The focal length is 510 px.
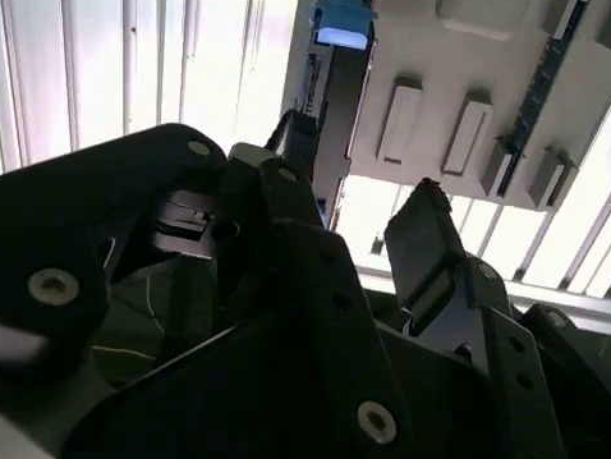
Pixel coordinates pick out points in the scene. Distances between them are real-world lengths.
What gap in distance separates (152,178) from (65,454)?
4.8 centimetres

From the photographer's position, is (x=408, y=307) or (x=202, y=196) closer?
(x=202, y=196)

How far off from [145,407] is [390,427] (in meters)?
0.03

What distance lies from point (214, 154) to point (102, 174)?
0.03 meters

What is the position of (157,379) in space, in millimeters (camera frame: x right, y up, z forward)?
(-19, -19, 66)

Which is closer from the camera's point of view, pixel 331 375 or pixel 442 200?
pixel 331 375

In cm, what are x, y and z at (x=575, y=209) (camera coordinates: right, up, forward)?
(20.4, 1.5, 37.1)

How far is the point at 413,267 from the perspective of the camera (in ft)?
0.43

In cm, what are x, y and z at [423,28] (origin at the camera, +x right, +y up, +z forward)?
(7.3, 12.3, 30.3)

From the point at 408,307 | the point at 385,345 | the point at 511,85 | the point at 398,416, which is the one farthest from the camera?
the point at 511,85

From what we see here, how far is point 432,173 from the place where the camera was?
0.36 metres

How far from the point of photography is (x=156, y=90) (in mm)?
352

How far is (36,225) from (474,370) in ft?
0.24

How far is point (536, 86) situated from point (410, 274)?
0.23m

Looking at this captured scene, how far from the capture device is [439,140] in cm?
34.1

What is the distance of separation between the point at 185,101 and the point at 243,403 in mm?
317

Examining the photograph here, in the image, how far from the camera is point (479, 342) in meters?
0.09

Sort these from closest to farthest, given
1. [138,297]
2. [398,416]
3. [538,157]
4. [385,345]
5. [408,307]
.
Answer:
1. [398,416]
2. [385,345]
3. [408,307]
4. [538,157]
5. [138,297]

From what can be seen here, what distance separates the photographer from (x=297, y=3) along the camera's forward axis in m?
0.31

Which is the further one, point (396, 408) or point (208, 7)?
point (208, 7)

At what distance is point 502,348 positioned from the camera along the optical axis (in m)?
0.09

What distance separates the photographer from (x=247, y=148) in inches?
4.76

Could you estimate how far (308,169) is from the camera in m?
0.12
